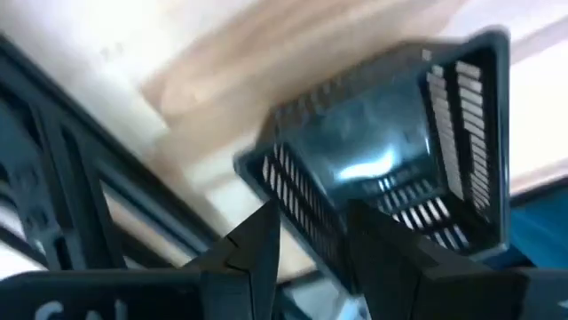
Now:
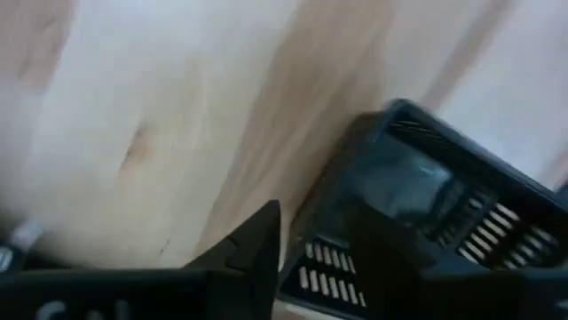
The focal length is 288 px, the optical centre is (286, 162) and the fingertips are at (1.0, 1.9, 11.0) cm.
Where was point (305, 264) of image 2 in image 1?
[271, 157]
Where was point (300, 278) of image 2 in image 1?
[263, 165]
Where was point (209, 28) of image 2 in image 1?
out of view
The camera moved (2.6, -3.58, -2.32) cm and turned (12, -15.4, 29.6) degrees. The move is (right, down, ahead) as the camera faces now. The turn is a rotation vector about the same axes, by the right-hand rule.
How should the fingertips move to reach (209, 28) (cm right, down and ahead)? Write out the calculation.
Same point in image 1: out of view, so can't triangulate
Depth by eye ≈ 14.8 cm
Right of the camera = (x − centre x) × depth ÷ focal length = (209 − 286) × 14.8 ÷ 288 = -4.0 cm
Down from the camera = (y − centre y) × depth ÷ focal length = (28 − 162) × 14.8 ÷ 288 = -6.9 cm
From the fingertips = (right, down, depth) − fingertips = (-4.0, -6.9, 14.8) − (1.0, 1.9, 11.0) = (-5.0, -8.8, 3.8) cm
Is that point where the fingertips would close? no
